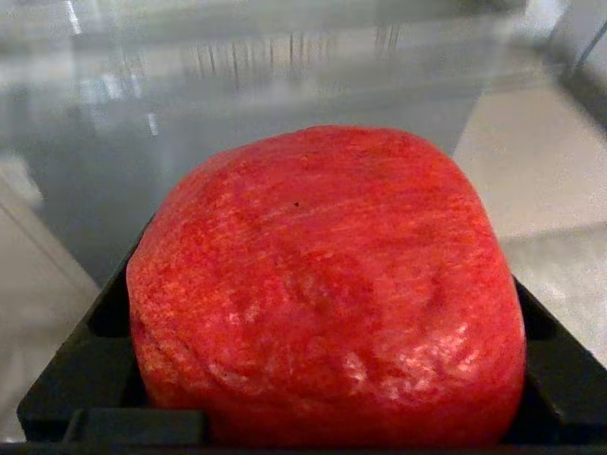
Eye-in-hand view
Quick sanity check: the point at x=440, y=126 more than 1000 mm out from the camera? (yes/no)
No

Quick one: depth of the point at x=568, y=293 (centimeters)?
Roughly 110.2 cm

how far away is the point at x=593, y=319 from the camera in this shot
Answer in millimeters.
Roughly 1075 mm

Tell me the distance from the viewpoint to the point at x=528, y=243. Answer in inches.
Roughly 45.6 in

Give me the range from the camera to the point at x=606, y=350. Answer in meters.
Roughly 1.040 m

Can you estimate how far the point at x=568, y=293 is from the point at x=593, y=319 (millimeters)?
Roughly 79 mm

